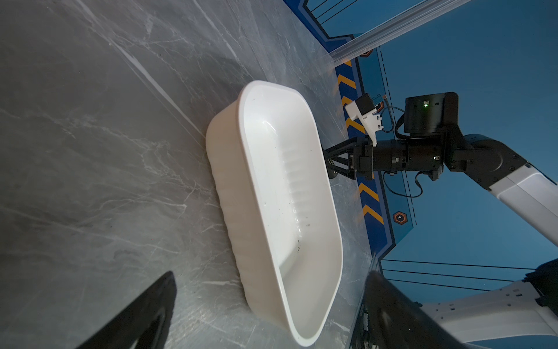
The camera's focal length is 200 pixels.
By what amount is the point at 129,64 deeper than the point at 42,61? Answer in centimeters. Around 3.9 cm, I think.
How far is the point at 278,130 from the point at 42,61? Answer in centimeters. Roughly 23.6 cm.
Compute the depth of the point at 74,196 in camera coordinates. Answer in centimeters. Roughly 12.0 cm from the viewpoint.
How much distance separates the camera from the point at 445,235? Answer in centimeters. 64.6 cm from the camera.
